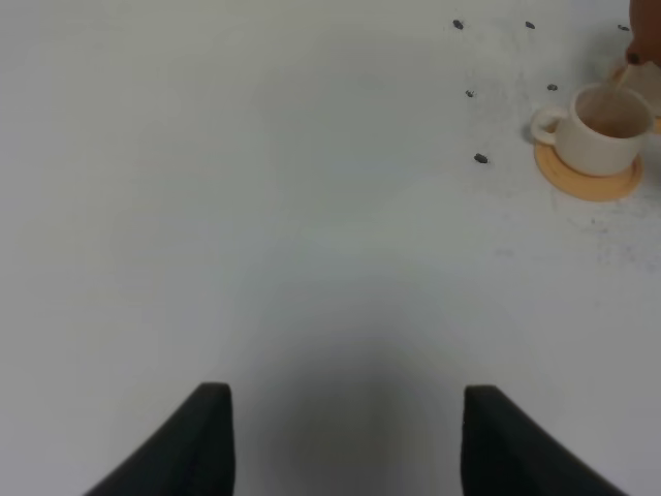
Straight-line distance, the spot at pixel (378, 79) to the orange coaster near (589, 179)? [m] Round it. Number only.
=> 0.17
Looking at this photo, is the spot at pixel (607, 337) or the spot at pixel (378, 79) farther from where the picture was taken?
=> spot at pixel (378, 79)
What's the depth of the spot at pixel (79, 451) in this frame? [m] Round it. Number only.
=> 0.32
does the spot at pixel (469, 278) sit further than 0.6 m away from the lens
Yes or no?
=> No.
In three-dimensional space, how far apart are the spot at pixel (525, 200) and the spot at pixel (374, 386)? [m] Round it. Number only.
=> 0.17
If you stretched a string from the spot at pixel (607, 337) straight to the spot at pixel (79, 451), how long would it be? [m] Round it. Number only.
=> 0.30
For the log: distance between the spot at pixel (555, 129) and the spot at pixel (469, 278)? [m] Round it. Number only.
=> 0.13
